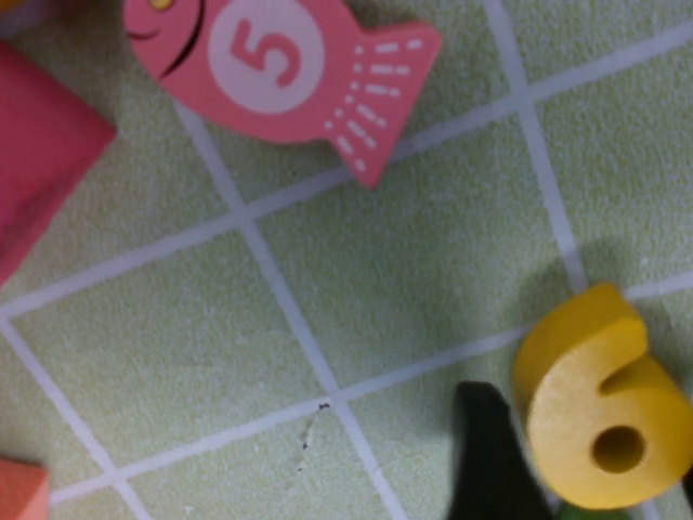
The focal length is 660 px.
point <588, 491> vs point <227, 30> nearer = Point <227, 30>
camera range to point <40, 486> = 4.8 inches
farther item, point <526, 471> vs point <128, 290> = Point <128, 290>
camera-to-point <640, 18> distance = 3.7 inches
